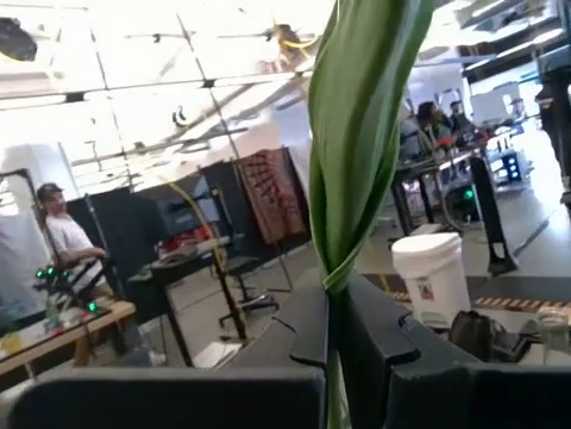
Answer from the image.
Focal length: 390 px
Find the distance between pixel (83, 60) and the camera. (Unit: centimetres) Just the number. 339.1
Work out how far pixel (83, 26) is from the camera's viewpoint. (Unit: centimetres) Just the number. 325.2
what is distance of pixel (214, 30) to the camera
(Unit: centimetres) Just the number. 406.0
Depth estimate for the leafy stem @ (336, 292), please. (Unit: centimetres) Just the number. 8.5
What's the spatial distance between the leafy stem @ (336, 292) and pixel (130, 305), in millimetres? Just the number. 2584
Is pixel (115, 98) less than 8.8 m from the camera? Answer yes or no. yes
